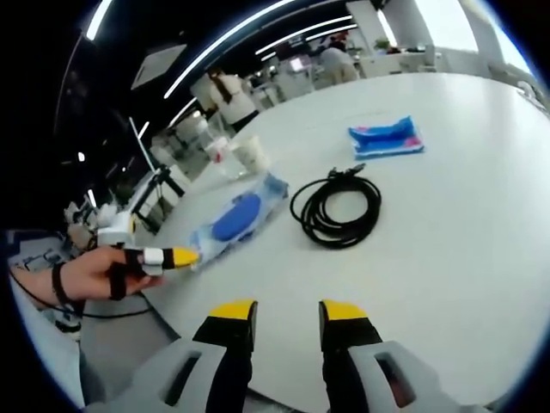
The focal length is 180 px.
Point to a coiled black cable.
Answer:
(337, 206)

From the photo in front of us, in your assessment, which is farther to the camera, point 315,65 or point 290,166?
point 315,65

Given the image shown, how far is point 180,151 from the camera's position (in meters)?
4.005

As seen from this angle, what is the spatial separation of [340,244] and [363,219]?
0.124 ft

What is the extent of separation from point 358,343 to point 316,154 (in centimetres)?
34.0

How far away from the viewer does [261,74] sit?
2835 millimetres

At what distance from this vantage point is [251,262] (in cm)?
23.9

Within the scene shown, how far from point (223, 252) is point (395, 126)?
367 millimetres

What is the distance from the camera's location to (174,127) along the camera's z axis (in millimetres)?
3743

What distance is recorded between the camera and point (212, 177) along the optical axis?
22.89 inches

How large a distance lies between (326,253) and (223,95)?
2.146m

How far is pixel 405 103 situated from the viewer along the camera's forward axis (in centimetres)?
33.8

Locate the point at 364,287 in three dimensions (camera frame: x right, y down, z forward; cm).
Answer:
(7.7, 6.9, 14.8)

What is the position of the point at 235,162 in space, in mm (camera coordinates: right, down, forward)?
(-117, -130, 433)

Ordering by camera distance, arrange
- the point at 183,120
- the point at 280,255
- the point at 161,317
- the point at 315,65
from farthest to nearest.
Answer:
the point at 183,120
the point at 315,65
the point at 161,317
the point at 280,255

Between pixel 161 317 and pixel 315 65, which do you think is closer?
pixel 161 317

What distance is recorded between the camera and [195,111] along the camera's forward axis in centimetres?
380.1

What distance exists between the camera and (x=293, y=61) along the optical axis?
236.1cm
